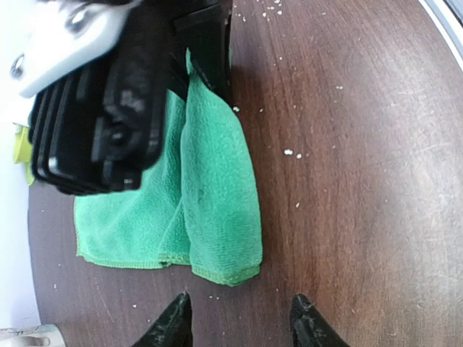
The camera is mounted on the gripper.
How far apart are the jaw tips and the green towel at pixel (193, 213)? Approximately 2.0 inches.
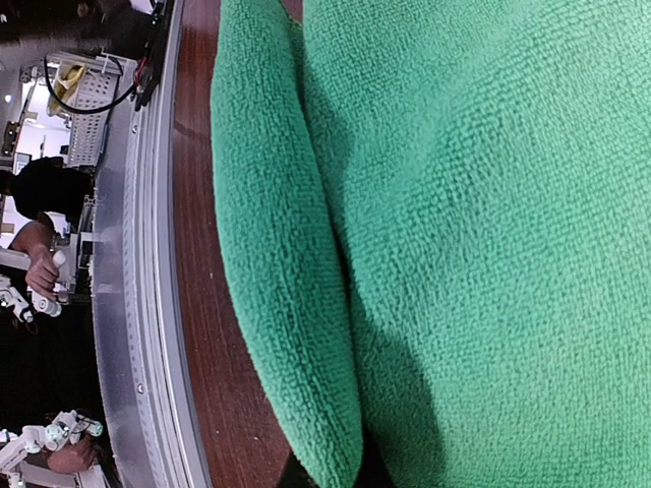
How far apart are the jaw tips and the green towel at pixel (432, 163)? Approximately 3.1 inches.
